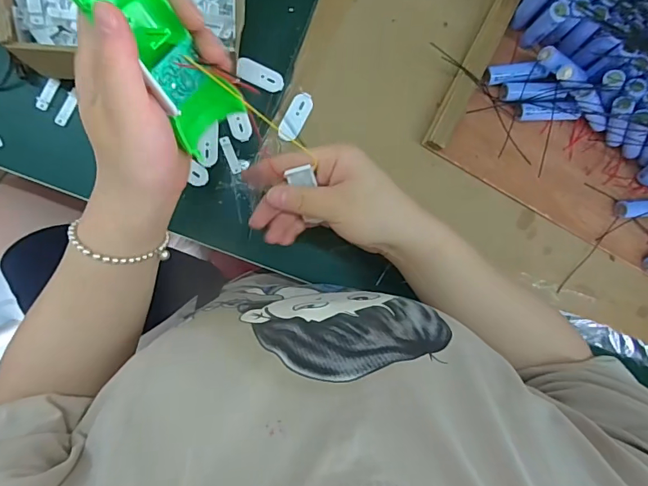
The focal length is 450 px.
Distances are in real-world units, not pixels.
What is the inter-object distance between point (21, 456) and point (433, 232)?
0.294 m

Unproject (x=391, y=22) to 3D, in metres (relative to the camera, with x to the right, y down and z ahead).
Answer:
(0.068, -0.224, 0.455)

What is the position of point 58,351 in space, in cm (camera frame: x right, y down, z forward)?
(-18.3, 7.5, 31.0)

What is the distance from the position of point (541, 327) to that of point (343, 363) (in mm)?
207

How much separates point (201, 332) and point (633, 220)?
1.537ft

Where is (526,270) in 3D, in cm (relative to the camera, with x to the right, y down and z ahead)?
(22.3, 3.0, 49.3)

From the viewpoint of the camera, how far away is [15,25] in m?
0.354

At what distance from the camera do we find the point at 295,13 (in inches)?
17.44

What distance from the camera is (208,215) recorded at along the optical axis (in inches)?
17.45

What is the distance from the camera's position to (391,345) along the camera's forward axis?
0.273 metres

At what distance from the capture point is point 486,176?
46.8cm

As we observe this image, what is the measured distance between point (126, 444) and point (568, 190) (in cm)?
47.1

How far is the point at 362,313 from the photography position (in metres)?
0.310

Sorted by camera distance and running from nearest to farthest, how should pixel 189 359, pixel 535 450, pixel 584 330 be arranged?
pixel 535 450, pixel 189 359, pixel 584 330

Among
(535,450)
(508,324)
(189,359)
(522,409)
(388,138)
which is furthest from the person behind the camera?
(388,138)

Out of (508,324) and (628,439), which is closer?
(628,439)

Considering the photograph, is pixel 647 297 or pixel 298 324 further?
pixel 647 297

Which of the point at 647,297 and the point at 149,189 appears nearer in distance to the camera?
the point at 149,189

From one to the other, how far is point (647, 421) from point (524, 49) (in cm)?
37.4

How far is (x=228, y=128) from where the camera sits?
0.438 meters

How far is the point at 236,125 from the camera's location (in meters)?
0.438

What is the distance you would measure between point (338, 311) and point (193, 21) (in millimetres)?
200

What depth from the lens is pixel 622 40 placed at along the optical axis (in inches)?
16.32
